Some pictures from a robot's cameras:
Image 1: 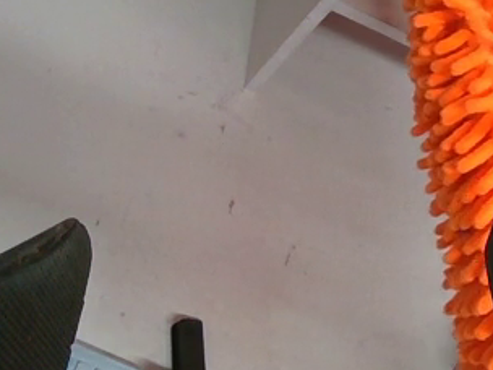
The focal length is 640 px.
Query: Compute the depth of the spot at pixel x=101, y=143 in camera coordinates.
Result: 440 millimetres
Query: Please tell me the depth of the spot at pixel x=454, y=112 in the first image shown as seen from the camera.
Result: 308 millimetres
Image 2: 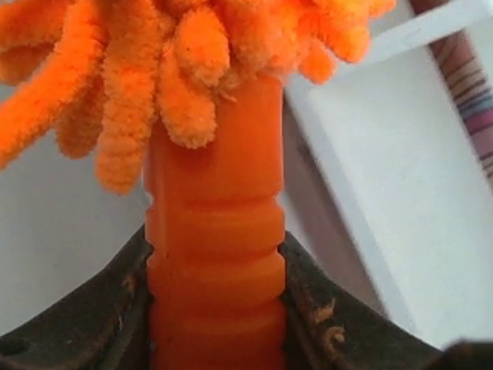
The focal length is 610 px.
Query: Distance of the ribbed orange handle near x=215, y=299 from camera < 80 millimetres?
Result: no
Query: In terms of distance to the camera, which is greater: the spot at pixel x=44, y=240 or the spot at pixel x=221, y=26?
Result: the spot at pixel x=44, y=240
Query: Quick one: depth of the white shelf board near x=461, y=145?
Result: 381 millimetres
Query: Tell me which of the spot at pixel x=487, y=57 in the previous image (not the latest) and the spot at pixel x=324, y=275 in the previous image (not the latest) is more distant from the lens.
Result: the spot at pixel x=324, y=275 in the previous image (not the latest)
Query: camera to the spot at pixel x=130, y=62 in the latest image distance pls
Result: 90 millimetres
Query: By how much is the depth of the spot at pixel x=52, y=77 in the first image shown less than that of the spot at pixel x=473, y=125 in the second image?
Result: 230 millimetres
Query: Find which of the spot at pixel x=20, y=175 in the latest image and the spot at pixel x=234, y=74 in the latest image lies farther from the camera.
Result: the spot at pixel x=20, y=175 in the latest image
